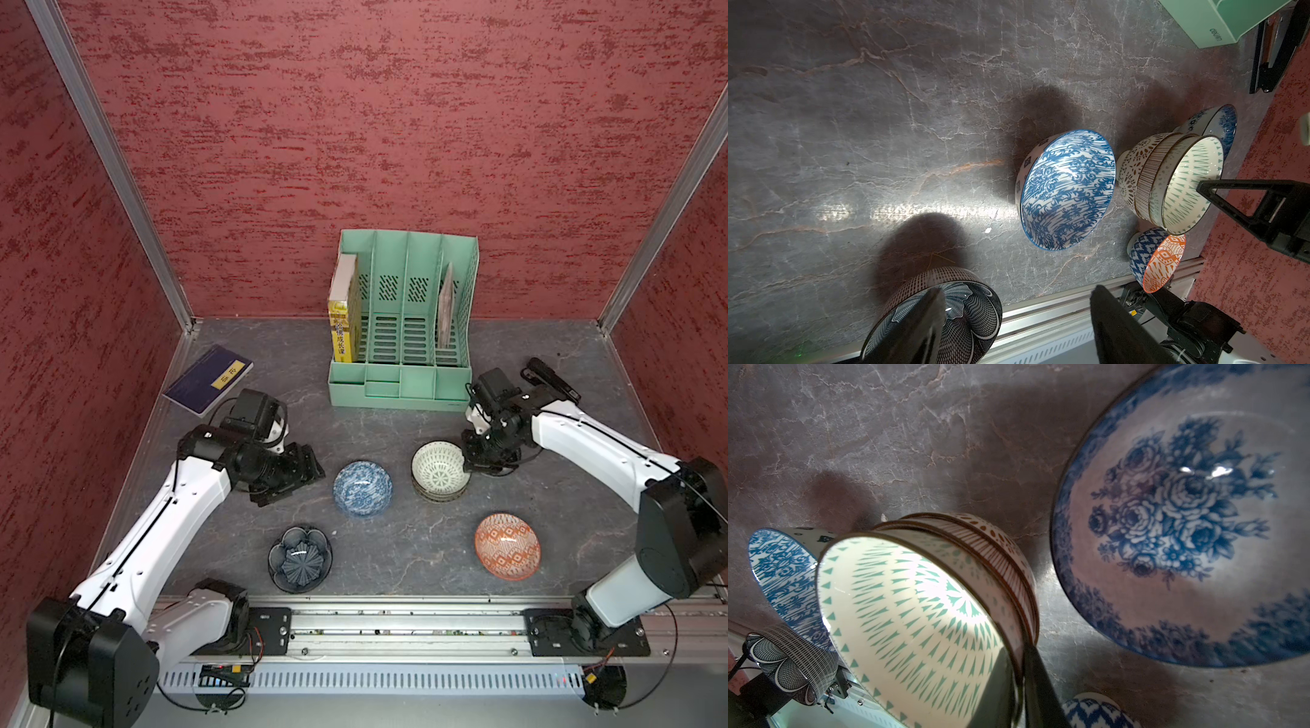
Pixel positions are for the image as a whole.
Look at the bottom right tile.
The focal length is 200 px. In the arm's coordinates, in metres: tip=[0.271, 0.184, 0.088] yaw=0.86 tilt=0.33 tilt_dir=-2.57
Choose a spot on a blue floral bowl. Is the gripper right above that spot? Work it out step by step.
Blue floral bowl: at (1185, 521)
Where the gripper would land: (1047, 574)
Gap right in the image ≈ 0.078 m
Gap up in the image ≈ 0.050 m
Image right, in the arm's axes = (cos(yaw), sin(yaw)) = (cos(0.86), sin(0.86)) = (0.652, 0.758)
Image up, in the arm's axes = (-sin(yaw), cos(yaw)) = (-0.758, 0.652)
Move = gap right × image right + gap up × image up = 0.078 × (0.652, 0.758) + 0.050 × (-0.758, 0.652) = (0.013, 0.092) m
New position = tip + move = (0.271, 0.184) + (0.013, 0.092) = (0.284, 0.276) m
Distance to move = √(0.013² + 0.092²) = 0.093 m
Lined up (within 0.02 m)? 0.093 ≥ 0.02, so no
